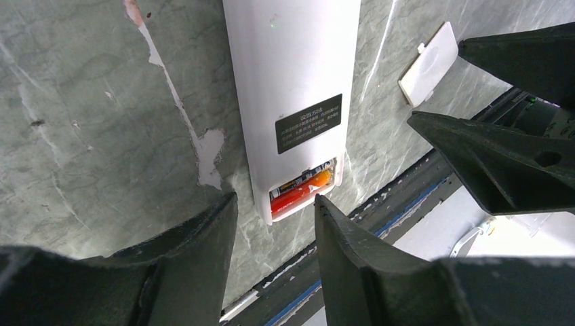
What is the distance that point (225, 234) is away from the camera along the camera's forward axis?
0.402 feet

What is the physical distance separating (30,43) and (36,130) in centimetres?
2.5

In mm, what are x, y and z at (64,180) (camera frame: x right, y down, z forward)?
(-76, 5, 99)

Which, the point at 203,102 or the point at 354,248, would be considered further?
the point at 203,102

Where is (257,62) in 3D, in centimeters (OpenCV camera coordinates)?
(-1.0, -3.5, 10.1)

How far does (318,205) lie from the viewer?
129mm

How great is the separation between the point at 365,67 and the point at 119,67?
12.2 cm

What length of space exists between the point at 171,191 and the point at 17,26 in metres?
0.073

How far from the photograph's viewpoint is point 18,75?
7.8 centimetres

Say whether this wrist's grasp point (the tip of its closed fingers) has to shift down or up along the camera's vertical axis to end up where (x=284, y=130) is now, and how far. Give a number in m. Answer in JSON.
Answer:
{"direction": "up", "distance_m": 0.032}

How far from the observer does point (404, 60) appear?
0.180 m

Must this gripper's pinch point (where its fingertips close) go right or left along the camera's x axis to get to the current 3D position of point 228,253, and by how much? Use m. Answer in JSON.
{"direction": "left", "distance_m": 0.019}

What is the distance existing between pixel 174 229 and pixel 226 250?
3.4cm

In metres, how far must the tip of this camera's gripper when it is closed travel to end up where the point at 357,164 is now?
0.085

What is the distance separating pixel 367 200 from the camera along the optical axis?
257 millimetres

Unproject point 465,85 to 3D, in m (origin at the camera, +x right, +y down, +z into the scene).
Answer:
(0.155, -0.069, 0.252)

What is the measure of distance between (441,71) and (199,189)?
0.622 ft

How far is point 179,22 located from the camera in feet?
0.311

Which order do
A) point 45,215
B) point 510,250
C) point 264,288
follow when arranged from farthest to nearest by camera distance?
point 510,250 > point 264,288 > point 45,215

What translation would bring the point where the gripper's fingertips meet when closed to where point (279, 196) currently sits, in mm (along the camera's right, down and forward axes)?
(2, -1, 3)

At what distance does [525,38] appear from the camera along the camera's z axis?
0.176 meters

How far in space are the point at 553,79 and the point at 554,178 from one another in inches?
2.98

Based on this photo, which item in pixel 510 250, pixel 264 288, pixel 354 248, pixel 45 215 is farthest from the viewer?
pixel 510 250

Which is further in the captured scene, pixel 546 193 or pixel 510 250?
pixel 510 250

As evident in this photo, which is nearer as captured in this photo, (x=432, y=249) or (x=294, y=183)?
(x=294, y=183)

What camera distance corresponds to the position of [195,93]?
0.364ft

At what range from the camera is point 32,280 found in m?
0.034
